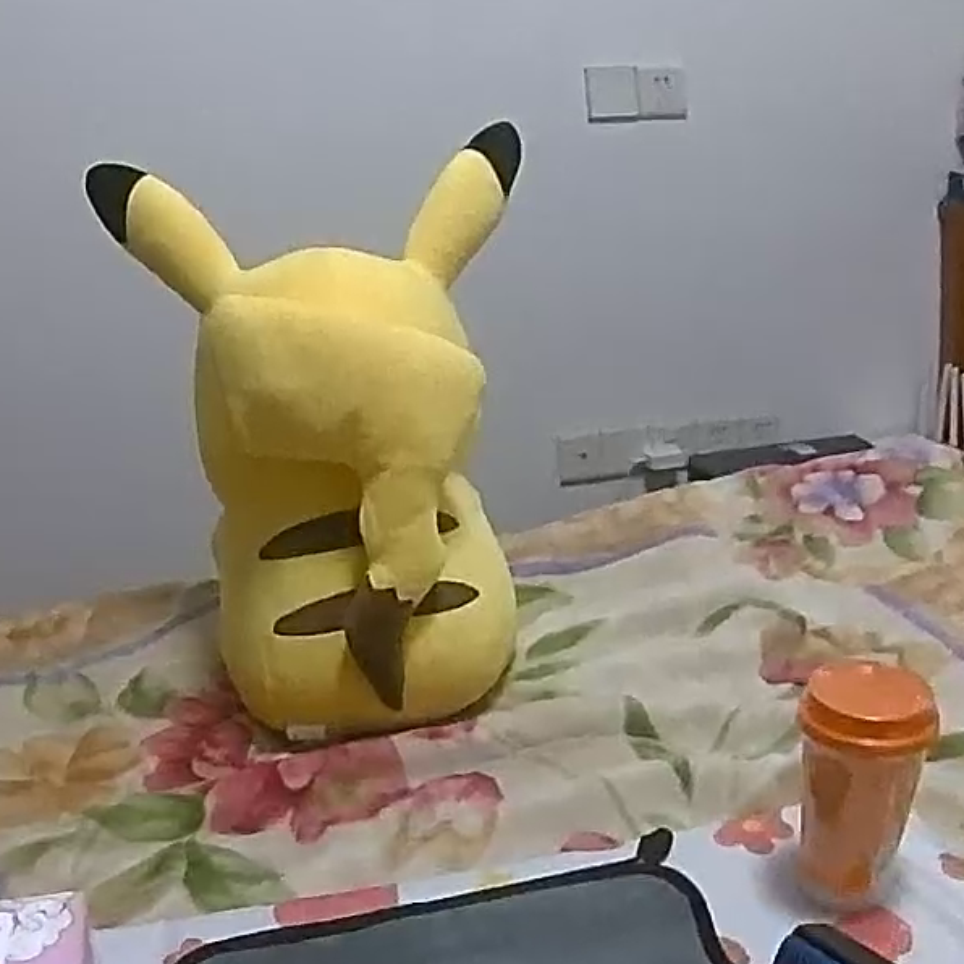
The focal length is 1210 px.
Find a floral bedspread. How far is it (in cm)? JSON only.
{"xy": [78, 746], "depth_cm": 93.5}
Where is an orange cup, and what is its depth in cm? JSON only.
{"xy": [869, 715], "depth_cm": 59.4}
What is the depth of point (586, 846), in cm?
75.7
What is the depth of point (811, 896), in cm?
66.2
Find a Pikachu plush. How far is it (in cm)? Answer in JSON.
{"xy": [366, 592], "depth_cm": 83.3}
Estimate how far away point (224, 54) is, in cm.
155.7
